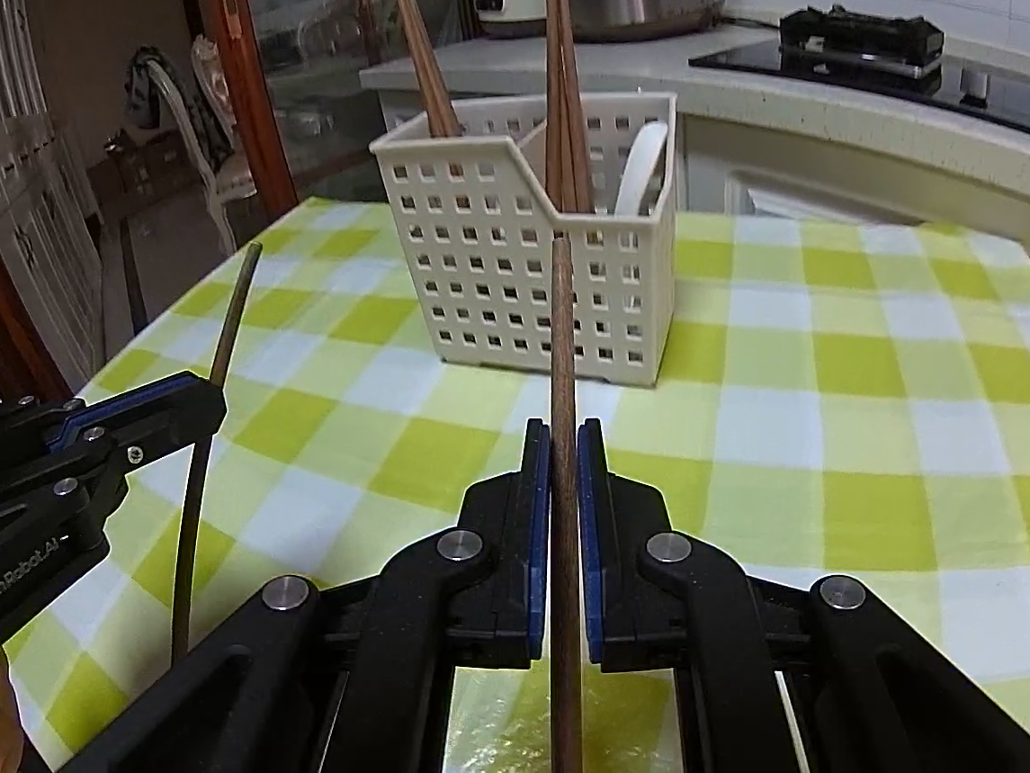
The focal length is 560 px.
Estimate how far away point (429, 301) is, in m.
0.323
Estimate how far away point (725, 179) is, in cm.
62.5
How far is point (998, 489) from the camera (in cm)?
20.9
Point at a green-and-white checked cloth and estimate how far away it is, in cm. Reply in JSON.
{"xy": [890, 408], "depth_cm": 27.0}
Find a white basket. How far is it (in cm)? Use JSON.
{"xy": [475, 213], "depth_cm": 27.7}
